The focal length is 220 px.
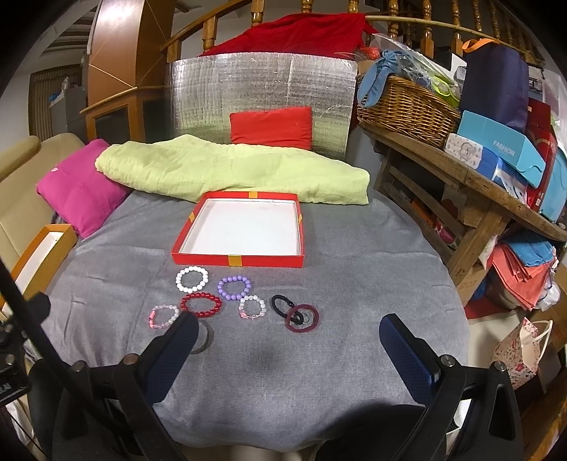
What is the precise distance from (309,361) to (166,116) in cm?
133.0

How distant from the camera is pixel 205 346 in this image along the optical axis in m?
0.286

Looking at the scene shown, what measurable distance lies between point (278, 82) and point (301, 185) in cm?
71.0

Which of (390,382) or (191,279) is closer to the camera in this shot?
(390,382)

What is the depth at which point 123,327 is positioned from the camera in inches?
11.07

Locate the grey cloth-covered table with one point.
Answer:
(354,283)

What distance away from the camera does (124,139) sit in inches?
31.22

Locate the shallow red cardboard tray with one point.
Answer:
[297,232]

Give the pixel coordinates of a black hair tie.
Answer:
[282, 305]

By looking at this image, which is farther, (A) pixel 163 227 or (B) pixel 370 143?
(B) pixel 370 143

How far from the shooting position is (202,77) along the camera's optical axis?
80.8cm

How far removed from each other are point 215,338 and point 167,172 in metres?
0.498

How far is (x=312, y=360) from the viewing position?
285 millimetres

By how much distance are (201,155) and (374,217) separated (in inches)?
24.02

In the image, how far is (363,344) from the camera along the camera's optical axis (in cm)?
30.6

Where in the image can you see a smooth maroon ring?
(302,318)

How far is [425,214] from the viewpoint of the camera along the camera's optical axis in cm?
90.3

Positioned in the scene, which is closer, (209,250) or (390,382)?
(390,382)

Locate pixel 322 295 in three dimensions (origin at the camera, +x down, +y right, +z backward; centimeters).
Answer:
(8.0, 6.1, -37.7)

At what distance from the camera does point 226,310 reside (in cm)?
33.8

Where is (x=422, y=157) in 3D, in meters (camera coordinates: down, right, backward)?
(-0.274, 0.399, -0.512)
